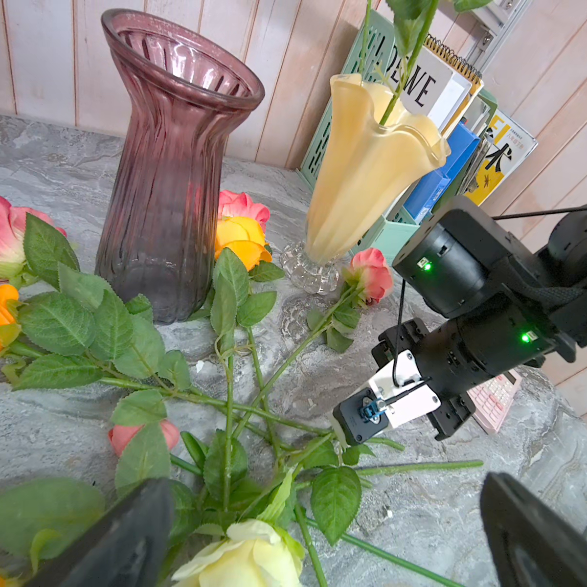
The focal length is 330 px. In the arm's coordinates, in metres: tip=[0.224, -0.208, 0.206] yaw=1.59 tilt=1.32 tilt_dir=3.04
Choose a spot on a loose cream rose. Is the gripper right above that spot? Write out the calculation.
Loose cream rose: pixel (246, 554)
Where the gripper would land: (232, 563)
Offset right in the image ~ 0.006 m
Offset up in the image ~ 0.004 m
Image right, in the arm's axes = (cos(yaw), sin(yaw)) = (cos(1.59), sin(1.59)) = (-0.019, 1.000)
Image up, in the arm's axes = (-sin(yaw), cos(yaw)) = (-1.000, -0.019)
Move = offset right * image right + offset up * image up = 0.006 * (-0.019, 1.000) + 0.004 * (-1.000, -0.019) = (-0.004, 0.006) m
Target = tip + move = (0.224, -0.208) + (-0.004, 0.006) = (0.220, -0.202) m
Length of the move = sqrt((-0.004)**2 + 0.006**2) = 0.007 m
Lined up (within 0.02 m)? 0.007 < 0.02, so yes
